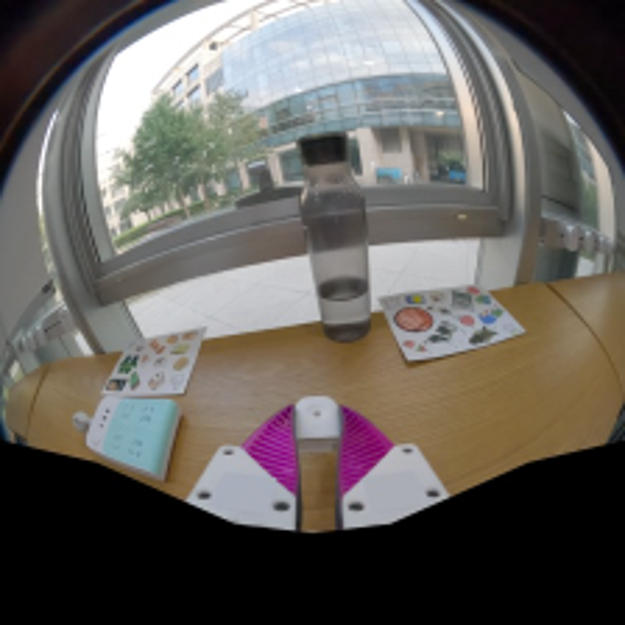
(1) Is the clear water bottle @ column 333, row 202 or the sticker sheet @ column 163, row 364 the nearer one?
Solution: the clear water bottle
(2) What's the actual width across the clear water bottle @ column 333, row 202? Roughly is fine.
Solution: 6 centimeters
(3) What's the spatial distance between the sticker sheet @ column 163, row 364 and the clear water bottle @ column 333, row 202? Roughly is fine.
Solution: 35 centimeters
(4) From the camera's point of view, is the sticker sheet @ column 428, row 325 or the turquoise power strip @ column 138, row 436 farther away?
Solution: the sticker sheet
